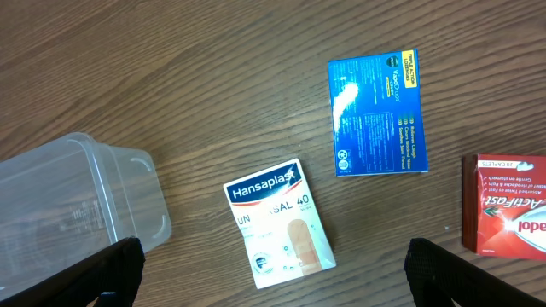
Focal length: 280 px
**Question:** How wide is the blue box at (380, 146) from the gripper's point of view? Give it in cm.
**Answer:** 7.8

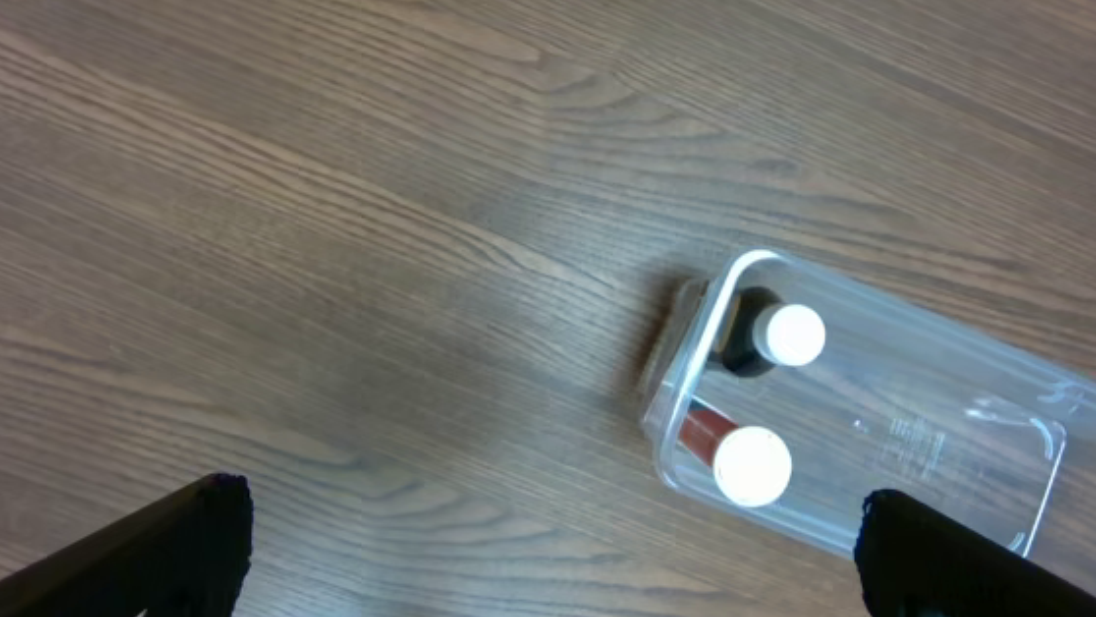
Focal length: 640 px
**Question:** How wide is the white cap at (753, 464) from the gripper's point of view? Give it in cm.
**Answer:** 3.4

